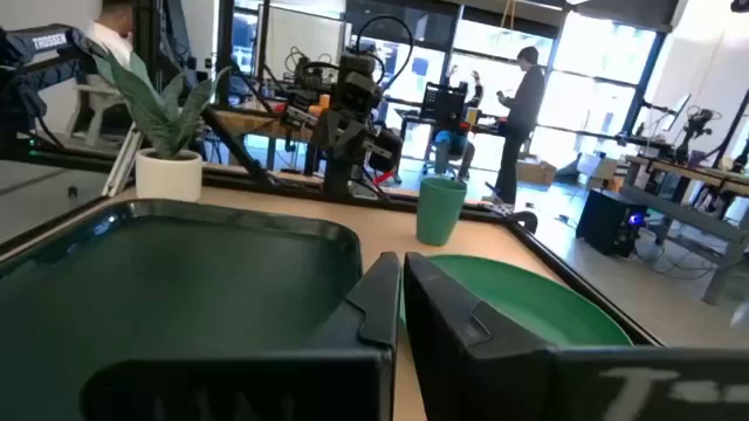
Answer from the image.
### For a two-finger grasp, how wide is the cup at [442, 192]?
Approximately 0.067 metres.

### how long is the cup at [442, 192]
Somewhere around 0.119 metres.

